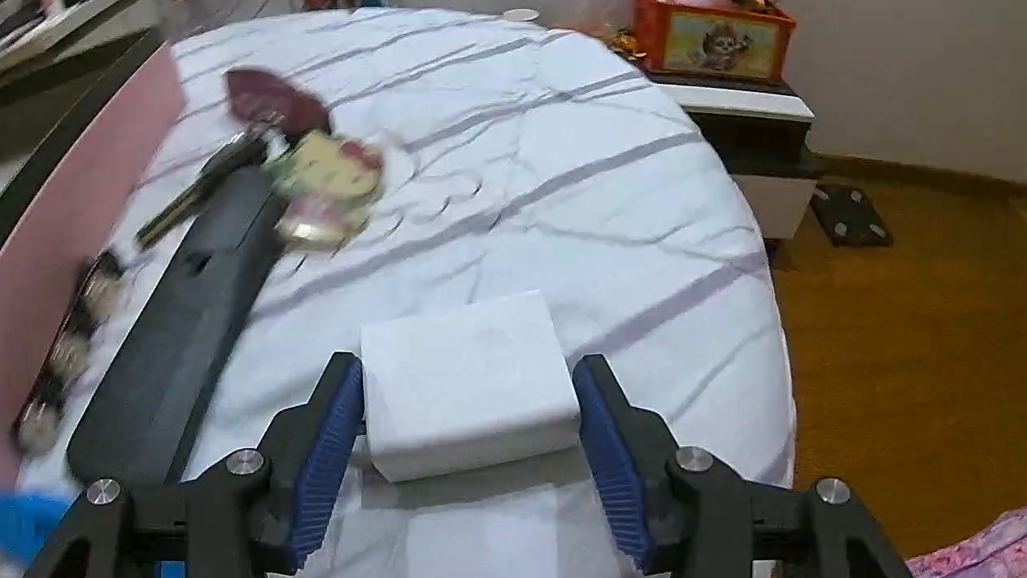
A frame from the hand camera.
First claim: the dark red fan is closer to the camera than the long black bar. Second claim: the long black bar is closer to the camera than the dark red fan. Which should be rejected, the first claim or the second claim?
the first claim
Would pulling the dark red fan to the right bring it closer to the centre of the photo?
yes
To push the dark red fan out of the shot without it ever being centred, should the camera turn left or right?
right
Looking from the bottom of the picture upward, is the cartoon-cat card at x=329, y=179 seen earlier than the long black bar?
no
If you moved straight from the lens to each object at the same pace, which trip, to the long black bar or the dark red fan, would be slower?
the dark red fan
